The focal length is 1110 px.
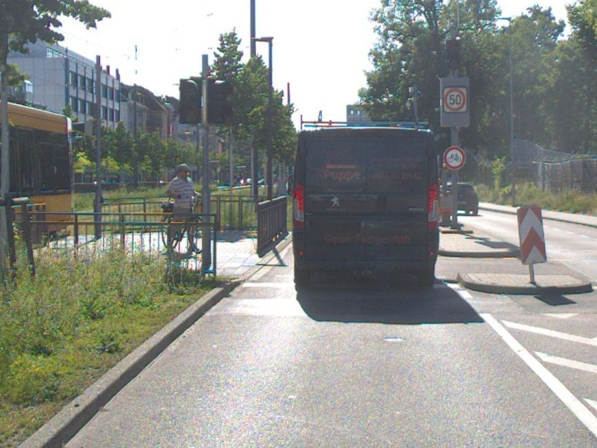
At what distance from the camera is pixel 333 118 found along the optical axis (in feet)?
55.9

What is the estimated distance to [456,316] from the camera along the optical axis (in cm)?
1243

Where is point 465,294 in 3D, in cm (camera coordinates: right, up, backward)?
(221, -89, -1462)

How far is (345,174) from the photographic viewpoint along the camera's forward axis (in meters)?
14.6

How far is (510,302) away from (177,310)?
420 cm

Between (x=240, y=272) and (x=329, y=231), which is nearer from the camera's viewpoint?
(x=329, y=231)

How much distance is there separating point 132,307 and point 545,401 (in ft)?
19.7

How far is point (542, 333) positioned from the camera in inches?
427

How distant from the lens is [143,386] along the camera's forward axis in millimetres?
8157

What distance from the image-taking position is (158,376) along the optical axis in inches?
337

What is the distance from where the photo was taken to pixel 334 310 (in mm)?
12951

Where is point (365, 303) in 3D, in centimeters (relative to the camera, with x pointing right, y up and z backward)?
(83, -92, -1348)

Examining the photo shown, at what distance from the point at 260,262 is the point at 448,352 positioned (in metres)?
10.2

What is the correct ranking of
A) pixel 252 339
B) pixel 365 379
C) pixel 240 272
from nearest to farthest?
pixel 365 379
pixel 252 339
pixel 240 272

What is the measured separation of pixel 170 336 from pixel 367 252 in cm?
503

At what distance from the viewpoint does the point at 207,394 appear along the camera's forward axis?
7947mm

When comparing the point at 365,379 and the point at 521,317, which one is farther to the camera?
the point at 521,317

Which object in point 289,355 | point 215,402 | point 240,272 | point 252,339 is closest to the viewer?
point 215,402

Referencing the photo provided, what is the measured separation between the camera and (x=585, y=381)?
8281 mm

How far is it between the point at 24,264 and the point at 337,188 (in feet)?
13.6

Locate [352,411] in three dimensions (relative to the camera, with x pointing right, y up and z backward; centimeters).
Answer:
(36, -117, -733)

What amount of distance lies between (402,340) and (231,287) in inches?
182

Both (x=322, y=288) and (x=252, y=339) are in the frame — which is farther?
(x=322, y=288)
